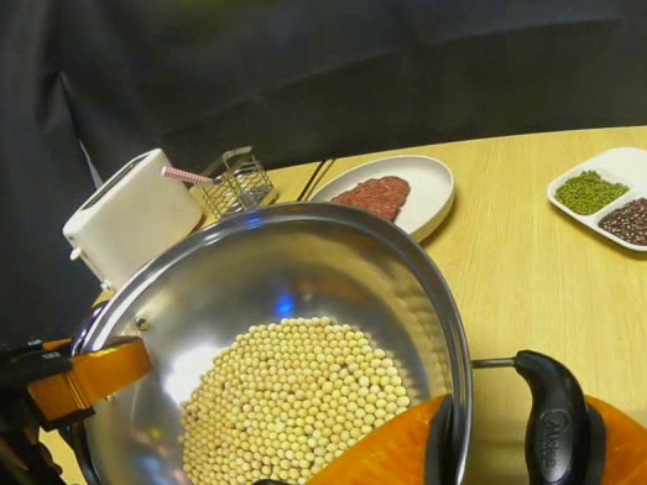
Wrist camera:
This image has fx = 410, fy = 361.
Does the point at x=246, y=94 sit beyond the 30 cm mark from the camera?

Yep

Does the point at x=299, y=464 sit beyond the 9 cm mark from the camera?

Yep

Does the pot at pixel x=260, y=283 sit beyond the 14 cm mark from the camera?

Yep

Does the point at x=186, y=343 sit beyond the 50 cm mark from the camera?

Nope

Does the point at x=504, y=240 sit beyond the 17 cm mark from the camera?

Yep

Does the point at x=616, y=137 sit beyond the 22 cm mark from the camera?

Yep

